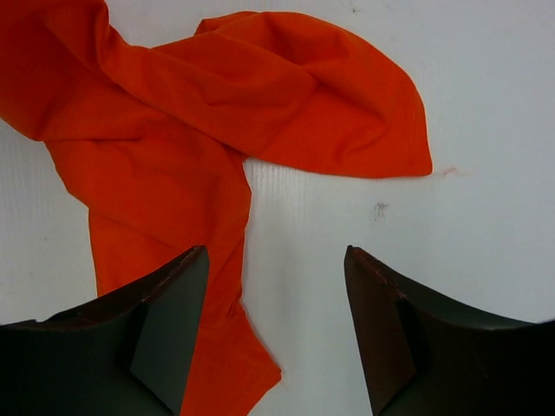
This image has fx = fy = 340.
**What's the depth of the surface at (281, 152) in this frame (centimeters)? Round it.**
It's 32 cm away.

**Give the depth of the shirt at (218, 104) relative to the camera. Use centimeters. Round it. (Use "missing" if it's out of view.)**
About 28 cm.

